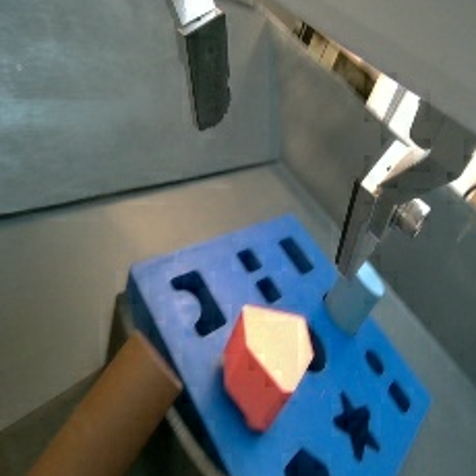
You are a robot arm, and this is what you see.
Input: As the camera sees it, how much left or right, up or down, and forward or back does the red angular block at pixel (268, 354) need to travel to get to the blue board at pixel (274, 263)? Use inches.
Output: Right 0.4 inches, up 1.5 inches, forward 5.6 inches
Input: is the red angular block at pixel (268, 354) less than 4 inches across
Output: Yep
